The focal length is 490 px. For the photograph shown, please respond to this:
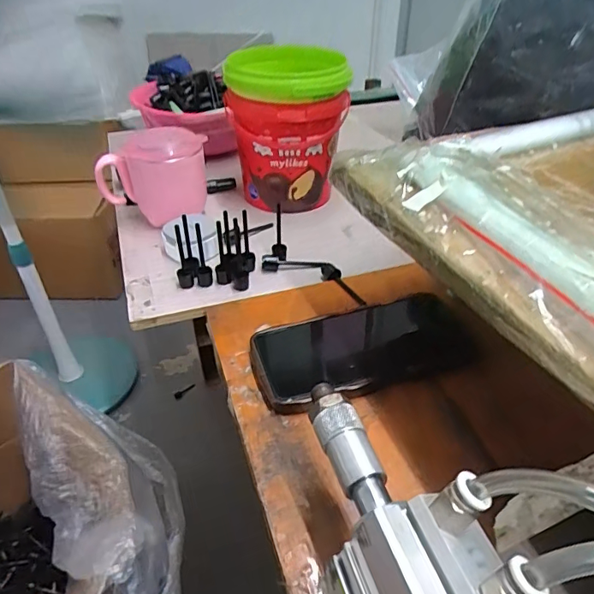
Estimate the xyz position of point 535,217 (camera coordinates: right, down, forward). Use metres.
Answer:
(0.127, -0.042, 0.259)

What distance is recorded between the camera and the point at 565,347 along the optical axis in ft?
0.638

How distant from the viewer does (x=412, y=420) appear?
335 millimetres

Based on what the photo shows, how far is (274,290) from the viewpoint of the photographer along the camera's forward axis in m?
0.456

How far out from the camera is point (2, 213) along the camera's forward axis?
96.9cm

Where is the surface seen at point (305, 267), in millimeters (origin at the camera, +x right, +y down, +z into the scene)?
(8, -29, 479)

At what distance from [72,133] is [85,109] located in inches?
7.70

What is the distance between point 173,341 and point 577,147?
134.3 cm

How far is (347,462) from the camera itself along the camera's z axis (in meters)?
0.228

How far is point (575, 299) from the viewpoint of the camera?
201 mm

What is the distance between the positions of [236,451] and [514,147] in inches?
39.34

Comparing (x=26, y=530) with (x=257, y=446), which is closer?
(x=257, y=446)

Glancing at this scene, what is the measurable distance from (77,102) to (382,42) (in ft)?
3.325

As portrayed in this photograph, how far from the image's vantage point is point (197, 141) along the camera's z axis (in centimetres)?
50.5

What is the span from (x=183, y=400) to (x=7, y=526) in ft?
1.522

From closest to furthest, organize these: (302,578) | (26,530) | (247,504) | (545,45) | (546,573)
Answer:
(546,573)
(302,578)
(545,45)
(26,530)
(247,504)

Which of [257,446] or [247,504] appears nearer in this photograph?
[257,446]

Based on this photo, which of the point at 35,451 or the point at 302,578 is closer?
the point at 302,578

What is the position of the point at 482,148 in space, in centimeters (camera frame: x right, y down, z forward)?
(12.3, -9.9, 32.4)

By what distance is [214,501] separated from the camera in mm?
1134

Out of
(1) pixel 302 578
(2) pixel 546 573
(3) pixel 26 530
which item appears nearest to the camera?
(2) pixel 546 573

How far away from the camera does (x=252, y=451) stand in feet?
1.034

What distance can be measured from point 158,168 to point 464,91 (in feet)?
0.966
